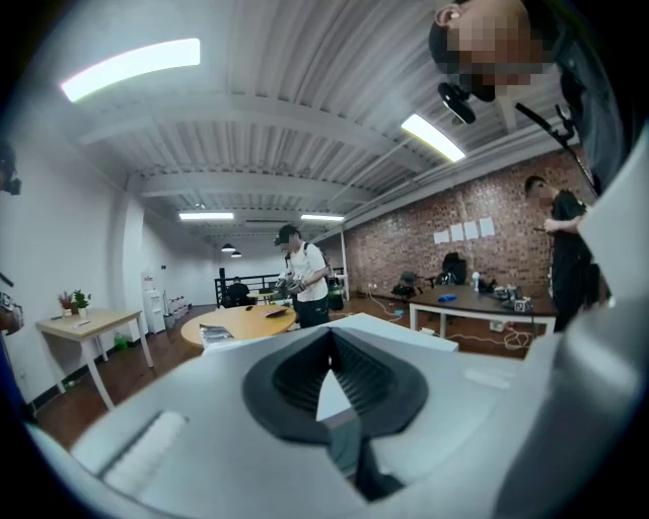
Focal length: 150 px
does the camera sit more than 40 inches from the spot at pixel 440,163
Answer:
yes
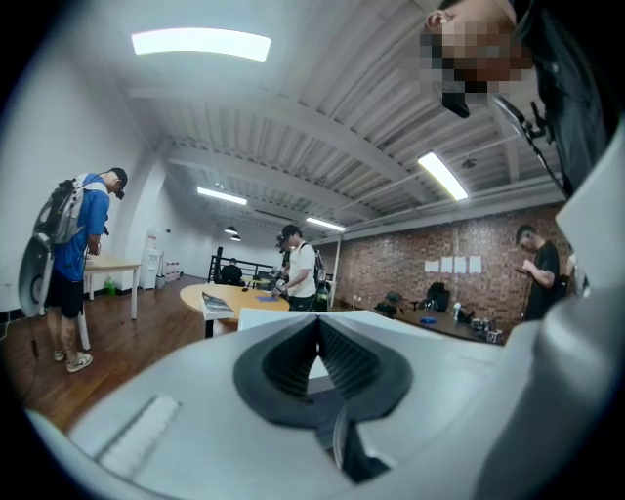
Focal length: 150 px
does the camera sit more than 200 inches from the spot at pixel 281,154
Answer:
no
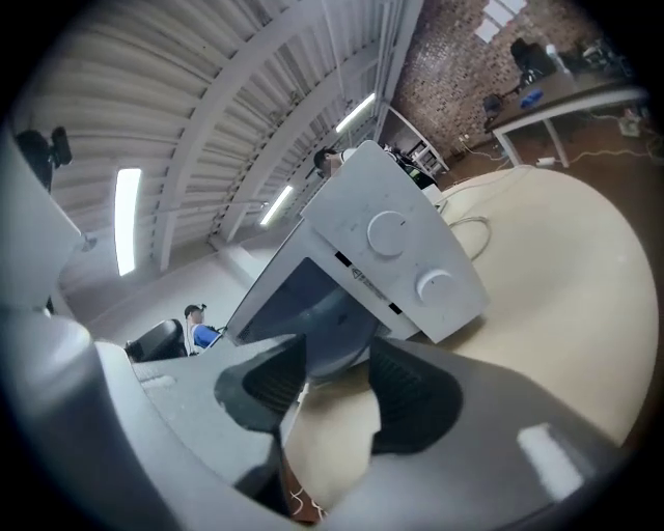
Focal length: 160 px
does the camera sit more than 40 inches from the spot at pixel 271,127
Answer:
yes
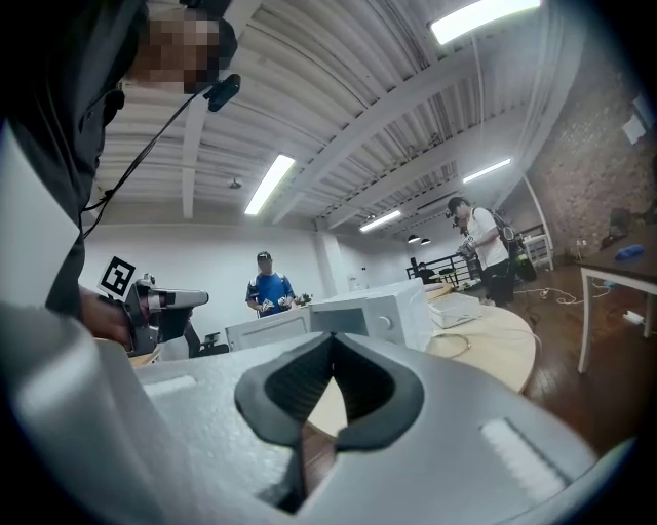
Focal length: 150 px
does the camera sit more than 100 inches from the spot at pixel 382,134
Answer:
no
